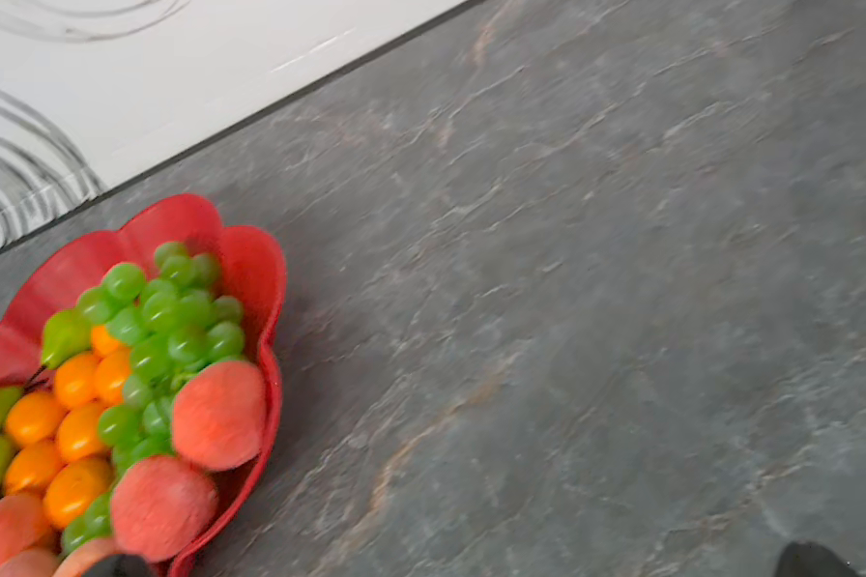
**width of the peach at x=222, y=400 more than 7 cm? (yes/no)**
No

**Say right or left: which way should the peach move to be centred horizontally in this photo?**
Right

